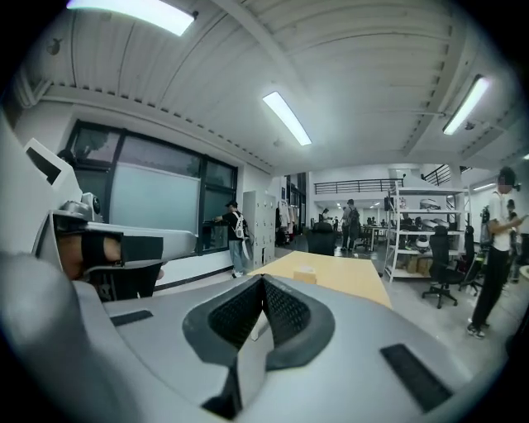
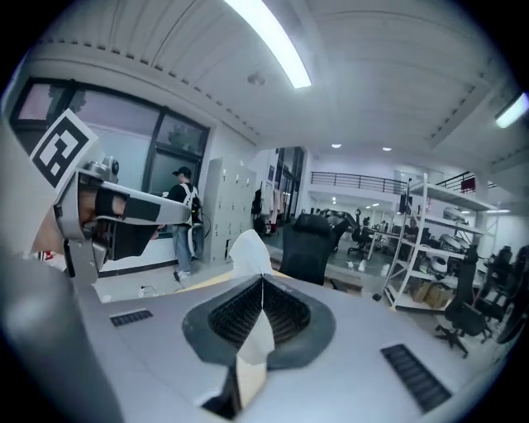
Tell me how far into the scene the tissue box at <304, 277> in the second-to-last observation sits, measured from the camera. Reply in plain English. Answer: Roughly 0.83 metres.
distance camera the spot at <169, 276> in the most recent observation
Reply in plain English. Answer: The depth is 1.40 metres.
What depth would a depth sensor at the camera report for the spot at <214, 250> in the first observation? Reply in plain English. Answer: It's roughly 2.66 metres from the lens.
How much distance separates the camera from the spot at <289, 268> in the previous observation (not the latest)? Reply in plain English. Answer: Looks like 1.12 metres.
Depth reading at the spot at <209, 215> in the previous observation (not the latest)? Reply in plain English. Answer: The camera is 2.60 metres from the spot at <209, 215> in the previous observation (not the latest).
